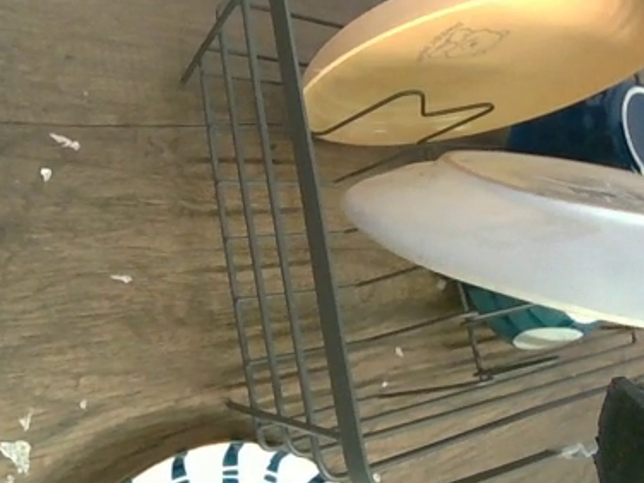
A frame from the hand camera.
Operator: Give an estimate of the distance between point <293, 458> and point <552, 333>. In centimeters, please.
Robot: 18.4 cm
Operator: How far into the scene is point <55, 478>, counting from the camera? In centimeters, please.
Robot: 28.1 cm
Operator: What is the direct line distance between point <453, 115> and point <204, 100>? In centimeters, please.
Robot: 15.5 cm
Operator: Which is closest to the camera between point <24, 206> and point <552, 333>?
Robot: Point <24, 206>
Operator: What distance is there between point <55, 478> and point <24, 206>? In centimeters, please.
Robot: 11.7 cm
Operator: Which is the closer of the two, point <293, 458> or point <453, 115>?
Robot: Point <293, 458>
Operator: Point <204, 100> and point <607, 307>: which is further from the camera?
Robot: Point <204, 100>
